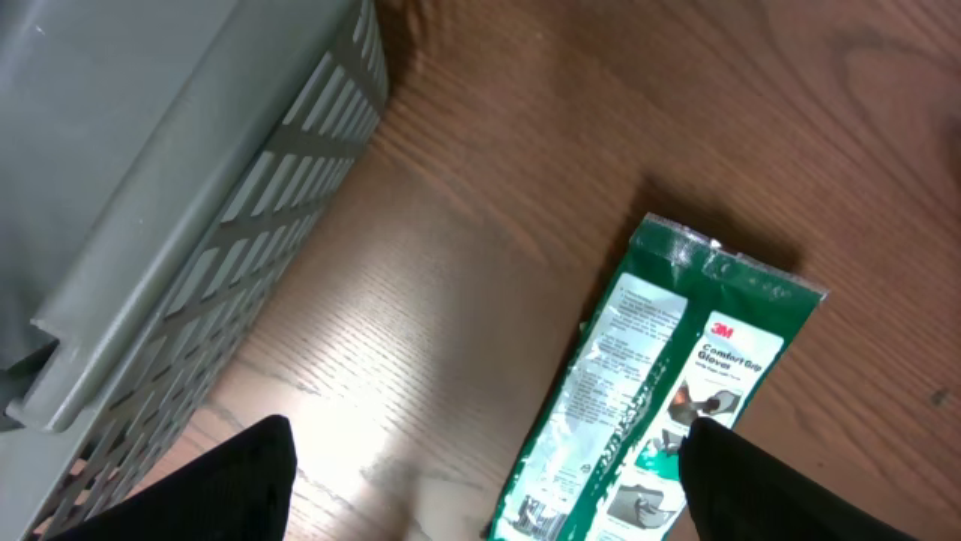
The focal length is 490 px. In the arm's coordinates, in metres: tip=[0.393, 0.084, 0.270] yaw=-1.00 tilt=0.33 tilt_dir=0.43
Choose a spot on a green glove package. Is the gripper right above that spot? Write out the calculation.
Green glove package: at (701, 313)
Spot straight below the gripper: (465, 266)
Error right in the picture ≈ 0.166 m
Error up in the picture ≈ -0.027 m
Picture right, in the arm's axes = (cos(yaw), sin(yaw)) = (cos(-1.00), sin(-1.00)) = (0.540, -0.841)
Picture up, in the arm's axes = (-sin(yaw), cos(yaw)) = (0.841, 0.540)
Move = error right · picture right + error up · picture up = 0.166 · (0.540, -0.841) + (-0.027) · (0.841, 0.540) = (0.067, -0.154) m
Goal = tip + move = (0.393, 0.084) + (0.067, -0.154) = (0.460, -0.070) m
Length of the move = √(0.067² + (-0.154)²) = 0.168 m
Lined up (within 0.02 m)? 0.168 ≥ 0.02, so no
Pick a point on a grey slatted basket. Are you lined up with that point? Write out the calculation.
Grey slatted basket: at (81, 426)
Spot straight below the gripper: (465, 266)
Error right in the picture ≈ -0.128 m
Error up in the picture ≈ -0.027 m
Picture right, in the arm's axes = (cos(yaw), sin(yaw)) = (cos(-1.00), sin(-1.00)) = (0.540, -0.841)
Picture up, in the arm's axes = (-sin(yaw), cos(yaw)) = (0.841, 0.540)
Move = error right · picture right + error up · picture up = -0.128 · (0.540, -0.841) + (-0.027) · (0.841, 0.540) = (-0.092, 0.093) m
Goal = tip + move = (0.393, 0.084) + (-0.092, 0.093) = (0.301, 0.177) m
Length of the move = √((-0.092)² + 0.093²) = 0.131 m
Lined up (within 0.02 m)? 0.131 ≥ 0.02, so no
